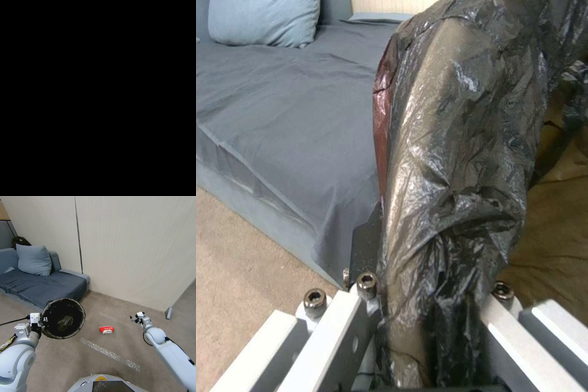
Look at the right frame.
Of the spot at pixel (x=199, y=149) and the spot at pixel (x=198, y=197), the one with the larger depth is the spot at pixel (x=198, y=197).
The distance from the camera to the spot at pixel (x=263, y=301) comes out to 0.691 meters.
The direct distance between the spot at pixel (x=218, y=69) and the spot at pixel (x=206, y=51) works out to 0.313 meters.
From the viewpoint of this photo, the spot at pixel (x=237, y=38) is 1.084 meters away.
Seen from the camera, the spot at pixel (x=206, y=51) lies at a depth of 1.126 meters.
The camera is separated from the spot at pixel (x=340, y=15) by 1.130 meters.
The spot at pixel (x=218, y=69) appears at a camera distance of 0.920 meters.
Between the spot at pixel (x=340, y=15) and the spot at pixel (x=198, y=197), the distance is 0.788 meters.
